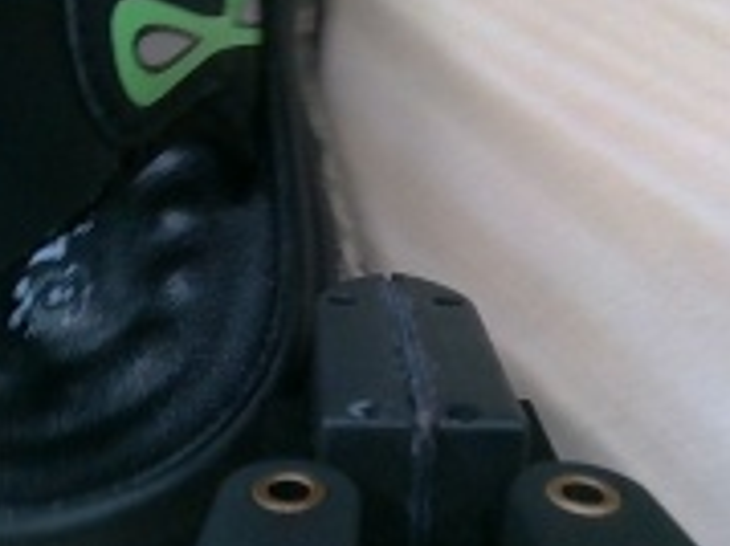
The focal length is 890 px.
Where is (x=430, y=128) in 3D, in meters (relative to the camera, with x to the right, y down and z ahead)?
(0.011, -0.025, 0.158)

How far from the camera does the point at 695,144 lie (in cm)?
15.0

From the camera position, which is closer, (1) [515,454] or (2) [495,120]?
(1) [515,454]

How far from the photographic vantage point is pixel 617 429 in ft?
0.421

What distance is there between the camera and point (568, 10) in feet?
0.550

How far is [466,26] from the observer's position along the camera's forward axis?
168 millimetres

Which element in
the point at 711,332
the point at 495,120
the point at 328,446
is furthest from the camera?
the point at 495,120

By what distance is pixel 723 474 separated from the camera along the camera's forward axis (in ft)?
0.406

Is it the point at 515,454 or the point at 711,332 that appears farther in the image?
the point at 711,332

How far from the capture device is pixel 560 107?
0.515ft

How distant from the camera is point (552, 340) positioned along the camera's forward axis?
13.6cm

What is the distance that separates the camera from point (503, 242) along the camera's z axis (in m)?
0.145

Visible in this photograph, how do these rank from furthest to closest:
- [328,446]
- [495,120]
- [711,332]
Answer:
[495,120]
[711,332]
[328,446]

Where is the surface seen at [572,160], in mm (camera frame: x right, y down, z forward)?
(34, -19, 151)

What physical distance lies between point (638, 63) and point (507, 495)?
0.359ft

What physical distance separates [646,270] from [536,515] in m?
0.080

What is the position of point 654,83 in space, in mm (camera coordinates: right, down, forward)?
(49, -33, 157)

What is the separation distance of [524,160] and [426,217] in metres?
0.020

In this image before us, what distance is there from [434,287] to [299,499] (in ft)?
0.131

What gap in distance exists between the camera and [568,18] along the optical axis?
0.546 ft

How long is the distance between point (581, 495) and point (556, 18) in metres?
0.116

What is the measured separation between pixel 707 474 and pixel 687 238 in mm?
38
